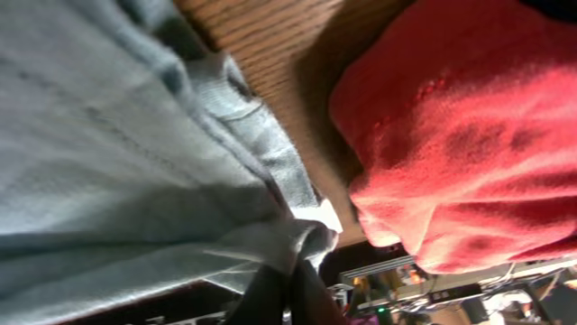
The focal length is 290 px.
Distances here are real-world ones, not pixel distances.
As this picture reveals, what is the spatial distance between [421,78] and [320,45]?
2.5 centimetres

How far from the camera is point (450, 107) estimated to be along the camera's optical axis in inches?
2.41

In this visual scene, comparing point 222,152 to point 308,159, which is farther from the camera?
point 308,159

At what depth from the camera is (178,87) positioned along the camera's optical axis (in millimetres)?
69

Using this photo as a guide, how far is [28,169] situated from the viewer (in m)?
0.077

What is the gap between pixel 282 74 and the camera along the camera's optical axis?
0.251ft

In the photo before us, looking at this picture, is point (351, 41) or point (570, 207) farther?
point (570, 207)

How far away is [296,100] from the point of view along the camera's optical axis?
0.283 ft

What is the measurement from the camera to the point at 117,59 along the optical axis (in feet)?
0.202

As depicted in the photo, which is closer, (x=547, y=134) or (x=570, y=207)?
(x=547, y=134)

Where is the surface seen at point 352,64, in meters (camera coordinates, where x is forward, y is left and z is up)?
(0.075, -0.017, 0.025)

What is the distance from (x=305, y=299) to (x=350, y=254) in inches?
8.44

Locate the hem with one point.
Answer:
[270,239]

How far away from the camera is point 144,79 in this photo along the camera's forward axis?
6.6 centimetres

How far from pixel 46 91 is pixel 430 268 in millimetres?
182

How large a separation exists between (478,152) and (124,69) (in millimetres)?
81

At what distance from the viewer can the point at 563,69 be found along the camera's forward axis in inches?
1.97

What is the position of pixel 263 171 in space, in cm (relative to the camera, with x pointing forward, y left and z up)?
(10.0, 0.8, -0.3)
